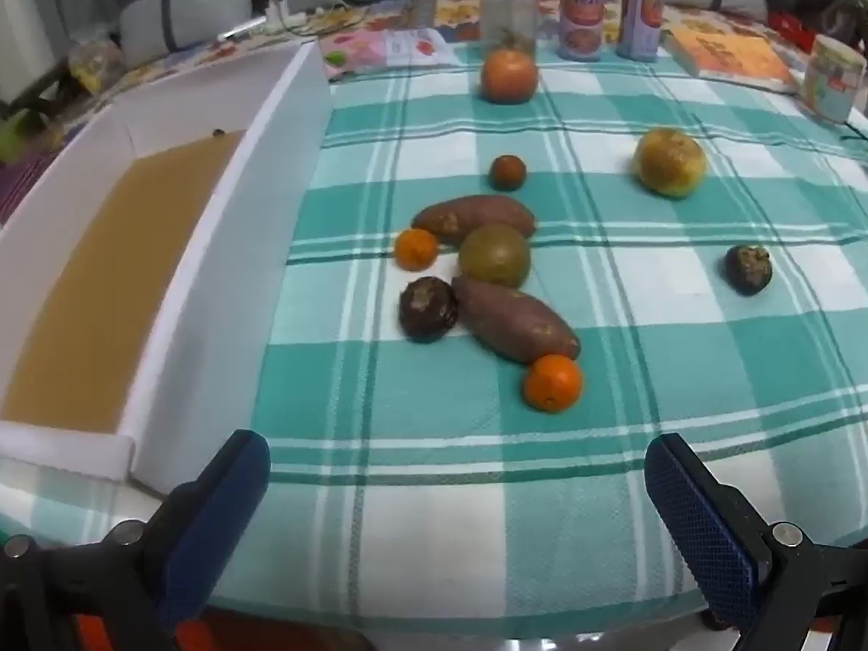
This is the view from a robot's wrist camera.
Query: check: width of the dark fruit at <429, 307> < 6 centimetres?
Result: Yes.
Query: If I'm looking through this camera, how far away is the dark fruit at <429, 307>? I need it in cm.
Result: 28.7
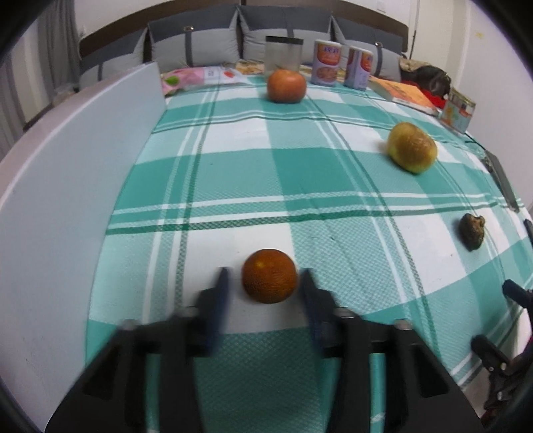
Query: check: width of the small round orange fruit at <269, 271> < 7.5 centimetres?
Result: Yes.
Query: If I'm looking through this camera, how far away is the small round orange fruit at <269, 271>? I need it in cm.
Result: 10.4
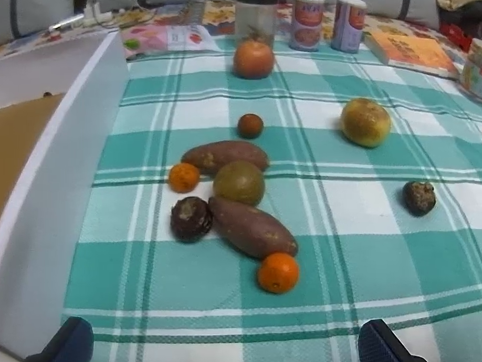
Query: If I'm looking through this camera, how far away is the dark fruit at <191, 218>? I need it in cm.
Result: 28.6
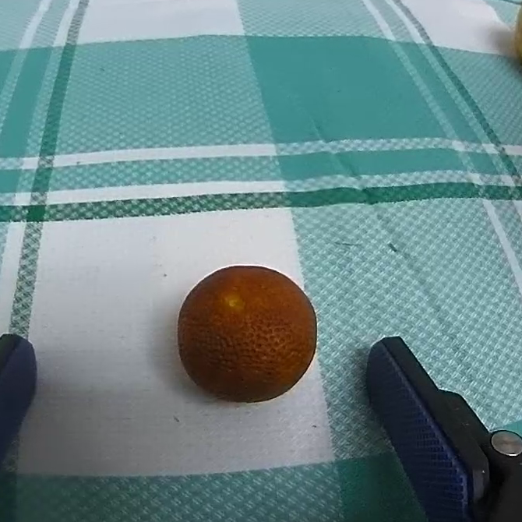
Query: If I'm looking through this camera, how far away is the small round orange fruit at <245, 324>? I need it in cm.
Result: 9.6
